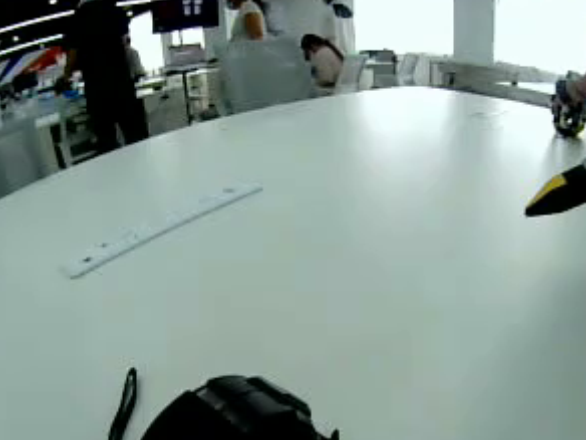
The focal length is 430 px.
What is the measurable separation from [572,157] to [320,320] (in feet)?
2.451

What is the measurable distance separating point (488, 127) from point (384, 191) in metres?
0.586

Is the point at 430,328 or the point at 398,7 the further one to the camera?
the point at 398,7

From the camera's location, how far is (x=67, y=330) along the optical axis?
349 millimetres

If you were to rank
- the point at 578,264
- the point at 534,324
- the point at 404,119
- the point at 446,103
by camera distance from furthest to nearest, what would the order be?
1. the point at 446,103
2. the point at 404,119
3. the point at 578,264
4. the point at 534,324

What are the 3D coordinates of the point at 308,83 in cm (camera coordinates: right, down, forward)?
(5.4, -61.2, 183.6)

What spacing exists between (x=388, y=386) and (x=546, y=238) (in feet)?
1.000

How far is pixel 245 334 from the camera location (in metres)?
0.319

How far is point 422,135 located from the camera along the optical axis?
87.7 centimetres

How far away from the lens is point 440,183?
594mm

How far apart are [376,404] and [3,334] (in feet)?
1.216

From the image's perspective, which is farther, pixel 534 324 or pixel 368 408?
pixel 534 324

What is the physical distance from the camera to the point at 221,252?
0.450 m

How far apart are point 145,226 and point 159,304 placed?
7.90 inches

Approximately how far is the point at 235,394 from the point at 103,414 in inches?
6.25

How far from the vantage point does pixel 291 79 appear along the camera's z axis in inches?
70.74

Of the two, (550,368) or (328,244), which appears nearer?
(550,368)

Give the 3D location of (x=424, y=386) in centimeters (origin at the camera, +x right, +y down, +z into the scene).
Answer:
(8.5, 10.6, 25.1)

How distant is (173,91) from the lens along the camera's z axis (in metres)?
3.744

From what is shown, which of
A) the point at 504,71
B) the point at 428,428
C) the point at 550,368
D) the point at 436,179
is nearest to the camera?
the point at 428,428

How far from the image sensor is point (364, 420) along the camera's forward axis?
0.232 m

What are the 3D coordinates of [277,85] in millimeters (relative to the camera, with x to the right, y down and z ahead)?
(-73, -576, 1757)

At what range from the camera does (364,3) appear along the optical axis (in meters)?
5.485
